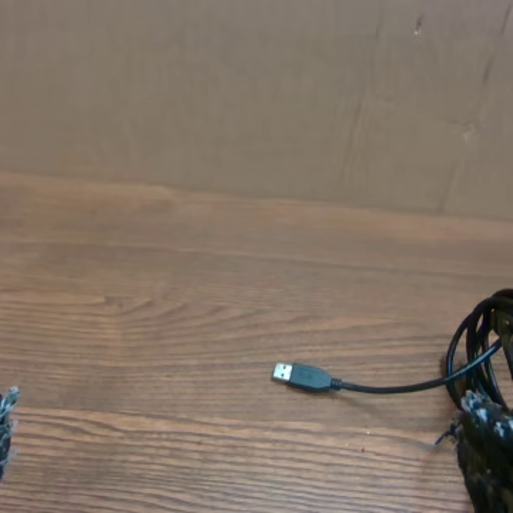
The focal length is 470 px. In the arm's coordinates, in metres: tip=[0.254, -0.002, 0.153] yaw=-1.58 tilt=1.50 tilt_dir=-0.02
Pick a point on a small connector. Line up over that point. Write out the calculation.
Small connector: pixel (307, 378)
Where the gripper would land: below the image
Error right in the image ≈ 0.066 m
Error up in the image ≈ 0.175 m
Image right, in the arm's axes = (cos(yaw), sin(yaw)) = (cos(-1.58), sin(-1.58)) = (-0.009, -1.000)
Image up, in the arm's axes = (-sin(yaw), cos(yaw)) = (1.000, -0.009)
Move = error right · image right + error up · image up = 0.066 · (-0.009, -1.000) + 0.175 · (1.000, -0.009) = (0.174, -0.068) m
New position = tip + move = (0.254, -0.002) + (0.174, -0.068) = (0.428, -0.070) m
Distance to move = √(0.174² + (-0.068)²) = 0.187 m
Lined up already (within 0.02 m)? 0.187 ≥ 0.02, so no
